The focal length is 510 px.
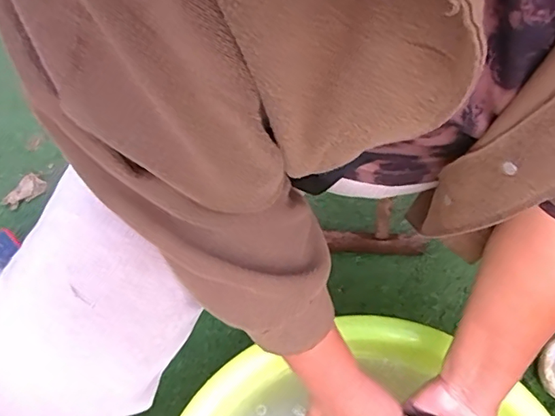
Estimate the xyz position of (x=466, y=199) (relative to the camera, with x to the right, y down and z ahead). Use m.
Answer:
(0.122, -0.005, 0.327)

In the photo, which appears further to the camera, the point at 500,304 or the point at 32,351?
the point at 500,304

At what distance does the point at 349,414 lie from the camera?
45.4cm

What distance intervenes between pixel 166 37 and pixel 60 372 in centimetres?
24.2

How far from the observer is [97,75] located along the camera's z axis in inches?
8.60

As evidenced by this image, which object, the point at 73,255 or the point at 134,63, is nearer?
the point at 134,63

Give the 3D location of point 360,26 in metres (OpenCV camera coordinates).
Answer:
(0.032, -0.070, 0.200)

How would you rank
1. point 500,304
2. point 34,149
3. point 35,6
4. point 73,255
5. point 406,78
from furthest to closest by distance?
1. point 34,149
2. point 500,304
3. point 73,255
4. point 406,78
5. point 35,6

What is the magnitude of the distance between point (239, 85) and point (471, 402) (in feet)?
1.35

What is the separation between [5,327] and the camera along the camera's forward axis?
331 millimetres

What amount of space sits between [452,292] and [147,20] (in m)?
0.73

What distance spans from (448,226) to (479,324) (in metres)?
0.12

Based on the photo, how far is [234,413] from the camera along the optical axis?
0.61m

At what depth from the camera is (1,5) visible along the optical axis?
0.767 feet

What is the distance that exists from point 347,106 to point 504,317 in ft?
0.88

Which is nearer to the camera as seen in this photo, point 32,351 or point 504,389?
point 32,351

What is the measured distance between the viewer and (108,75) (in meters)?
0.22

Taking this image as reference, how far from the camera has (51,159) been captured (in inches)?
37.15

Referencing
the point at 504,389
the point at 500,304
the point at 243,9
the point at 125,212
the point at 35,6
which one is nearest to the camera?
the point at 243,9

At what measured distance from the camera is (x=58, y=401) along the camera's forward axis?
333 millimetres

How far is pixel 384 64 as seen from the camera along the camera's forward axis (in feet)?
0.70

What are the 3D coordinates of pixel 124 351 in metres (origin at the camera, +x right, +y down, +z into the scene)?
(-0.107, 0.101, 0.351)

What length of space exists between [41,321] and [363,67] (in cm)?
25.9
